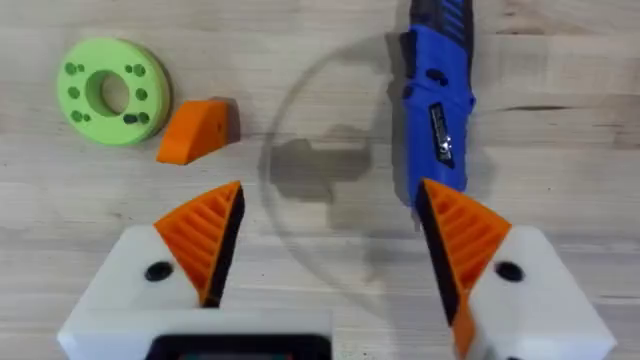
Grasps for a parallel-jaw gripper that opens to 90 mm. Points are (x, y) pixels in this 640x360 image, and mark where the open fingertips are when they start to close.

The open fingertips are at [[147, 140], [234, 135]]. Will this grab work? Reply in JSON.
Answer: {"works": true}

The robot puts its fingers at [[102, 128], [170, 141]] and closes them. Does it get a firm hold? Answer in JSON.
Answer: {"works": false, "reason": "finger_hits_object"}

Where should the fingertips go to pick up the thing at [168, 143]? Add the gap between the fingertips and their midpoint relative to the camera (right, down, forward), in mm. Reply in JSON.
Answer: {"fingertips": [[146, 100], [238, 163]], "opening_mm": 80, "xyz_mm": [-96, -31, 268]}

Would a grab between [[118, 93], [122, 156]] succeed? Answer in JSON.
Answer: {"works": true}

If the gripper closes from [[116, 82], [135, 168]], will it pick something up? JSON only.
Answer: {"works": true}

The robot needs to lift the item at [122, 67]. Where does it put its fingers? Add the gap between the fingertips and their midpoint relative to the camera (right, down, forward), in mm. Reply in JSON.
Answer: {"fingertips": [[111, 27], [119, 89]], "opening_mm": 51, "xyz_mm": [-177, -98, 310]}

